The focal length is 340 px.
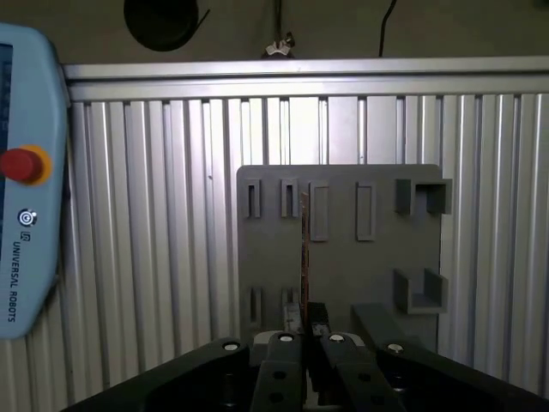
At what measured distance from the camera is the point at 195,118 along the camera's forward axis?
34.2 cm

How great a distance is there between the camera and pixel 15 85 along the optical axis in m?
0.306

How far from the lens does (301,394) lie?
0.085 metres

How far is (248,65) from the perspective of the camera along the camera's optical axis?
0.336 meters

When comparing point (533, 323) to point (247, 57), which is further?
point (247, 57)

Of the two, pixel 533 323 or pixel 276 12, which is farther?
pixel 276 12

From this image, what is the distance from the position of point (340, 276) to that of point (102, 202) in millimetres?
256

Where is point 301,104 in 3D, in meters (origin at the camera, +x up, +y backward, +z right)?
(0.106, -0.341, 0.027)

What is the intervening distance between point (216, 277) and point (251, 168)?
0.120 meters

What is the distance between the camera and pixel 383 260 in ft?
1.137

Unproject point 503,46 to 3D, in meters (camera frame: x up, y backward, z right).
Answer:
(0.559, -1.151, 0.783)

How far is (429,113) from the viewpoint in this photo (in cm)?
34.1

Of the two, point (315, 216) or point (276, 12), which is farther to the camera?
point (276, 12)

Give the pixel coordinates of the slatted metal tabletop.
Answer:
(155,215)

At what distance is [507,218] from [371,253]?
0.149 metres

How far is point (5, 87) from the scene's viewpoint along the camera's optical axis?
12.09 inches

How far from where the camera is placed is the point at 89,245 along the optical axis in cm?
34.9

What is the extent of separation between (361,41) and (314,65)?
0.915m

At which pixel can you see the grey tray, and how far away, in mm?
[343, 275], 348 mm
